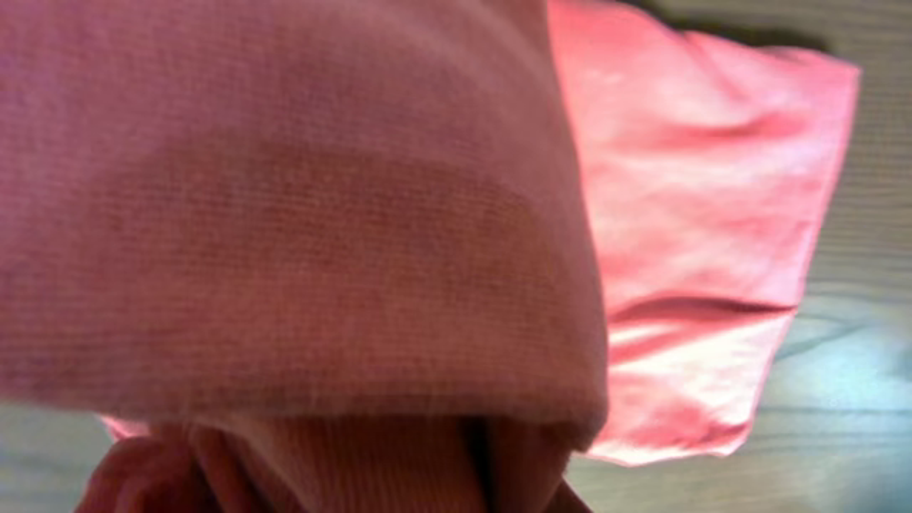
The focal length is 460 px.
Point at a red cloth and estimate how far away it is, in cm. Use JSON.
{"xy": [710, 118], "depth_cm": 19.3}
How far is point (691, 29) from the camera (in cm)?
19.6
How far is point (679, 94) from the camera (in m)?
0.191
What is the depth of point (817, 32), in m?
0.205
